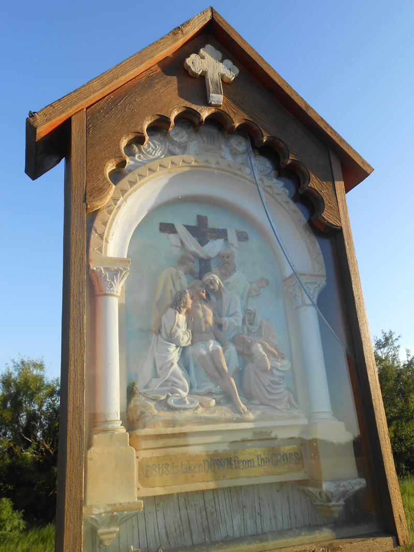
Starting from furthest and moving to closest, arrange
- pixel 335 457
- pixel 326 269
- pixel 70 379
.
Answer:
pixel 326 269 → pixel 335 457 → pixel 70 379

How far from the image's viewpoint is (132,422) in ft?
11.4

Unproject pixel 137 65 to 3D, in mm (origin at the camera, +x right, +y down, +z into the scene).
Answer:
(-609, -1856, 4246)

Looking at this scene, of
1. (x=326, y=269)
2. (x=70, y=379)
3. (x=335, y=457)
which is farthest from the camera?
(x=326, y=269)

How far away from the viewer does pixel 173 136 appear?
4.58 metres

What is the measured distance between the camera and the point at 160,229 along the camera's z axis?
14.2 ft

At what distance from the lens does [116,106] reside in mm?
4227

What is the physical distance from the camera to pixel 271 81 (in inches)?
190

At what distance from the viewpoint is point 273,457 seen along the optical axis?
375 cm

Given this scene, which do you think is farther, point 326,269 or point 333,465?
point 326,269

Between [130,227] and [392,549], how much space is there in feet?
10.6

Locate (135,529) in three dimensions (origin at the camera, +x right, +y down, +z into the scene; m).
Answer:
(-0.48, 1.71, 3.25)

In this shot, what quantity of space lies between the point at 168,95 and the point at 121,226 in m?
1.37

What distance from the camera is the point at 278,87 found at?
4820 mm

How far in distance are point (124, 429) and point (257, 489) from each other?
1.15 metres

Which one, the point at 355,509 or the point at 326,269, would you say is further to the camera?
the point at 326,269

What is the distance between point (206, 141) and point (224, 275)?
1.36 metres

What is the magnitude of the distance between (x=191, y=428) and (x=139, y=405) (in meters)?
0.42

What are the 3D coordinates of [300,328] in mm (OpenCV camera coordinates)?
(841, 473, 4316)

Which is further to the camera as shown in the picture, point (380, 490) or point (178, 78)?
point (178, 78)

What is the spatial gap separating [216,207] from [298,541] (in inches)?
114

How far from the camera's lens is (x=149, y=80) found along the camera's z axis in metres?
4.45

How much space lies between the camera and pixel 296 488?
377 cm
